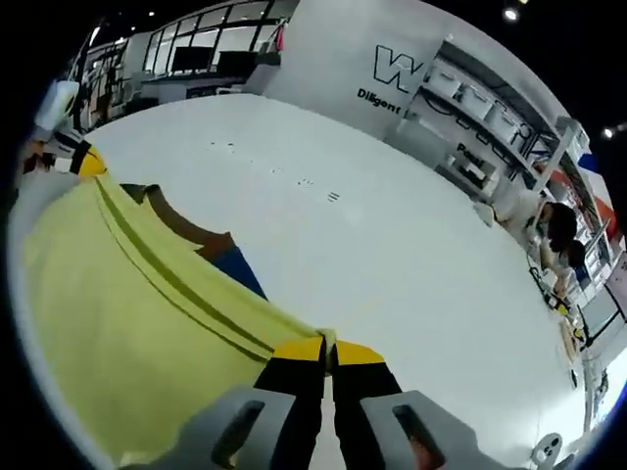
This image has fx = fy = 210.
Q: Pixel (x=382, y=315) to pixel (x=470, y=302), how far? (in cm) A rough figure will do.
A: roughly 16 cm
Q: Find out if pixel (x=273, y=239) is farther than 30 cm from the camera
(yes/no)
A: no
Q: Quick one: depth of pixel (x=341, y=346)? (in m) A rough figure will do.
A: roughly 0.10 m
